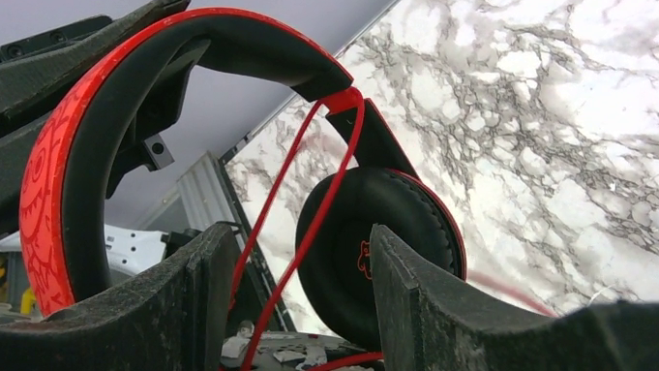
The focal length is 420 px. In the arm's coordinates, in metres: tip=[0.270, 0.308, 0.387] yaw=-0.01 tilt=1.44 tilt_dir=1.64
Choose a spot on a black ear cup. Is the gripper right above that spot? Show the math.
Black ear cup: at (380, 199)
Going straight down, the gripper lands at: (504, 363)
Gap right in the picture ≈ 0.014 m (as if seen from straight overhead; perspective puts the point's pixel left of the landing spot)
Gap up in the picture ≈ 0.031 m
Picture right, in the arm's axes = (cos(yaw), sin(yaw)) = (cos(-0.01), sin(-0.01)) = (1.000, -0.010)
Picture up, in the arm's axes = (-sin(yaw), cos(yaw)) = (0.010, 1.000)
Move = gap right × picture right + gap up × picture up = 0.014 × (1.000, -0.010) + 0.031 × (0.010, 1.000) = (0.014, 0.031) m
Target = tip + move = (0.270, 0.308) + (0.014, 0.031) = (0.284, 0.339) m
Length of the move = √(0.014² + 0.031²) = 0.034 m
Lined up (within 0.02 m)? 0.034 ≥ 0.02, so no
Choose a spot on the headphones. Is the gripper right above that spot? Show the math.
Headphones: at (221, 39)
Going straight down, the gripper lands at: (504, 363)
Gap right in the picture ≈ -0.008 m
Gap up in the picture ≈ 0.063 m
Picture right, in the arm's axes = (cos(yaw), sin(yaw)) = (cos(-0.01), sin(-0.01)) = (1.000, -0.010)
Picture up, in the arm's axes = (-sin(yaw), cos(yaw)) = (0.010, 1.000)
Move = gap right × picture right + gap up × picture up = -0.008 × (1.000, -0.010) + 0.063 × (0.010, 1.000) = (-0.007, 0.063) m
Target = tip + move = (0.270, 0.308) + (-0.007, 0.063) = (0.263, 0.371) m
Length of the move = √((-0.007)² + 0.063²) = 0.063 m
Lined up (within 0.02 m)? 0.063 ≥ 0.02, so no
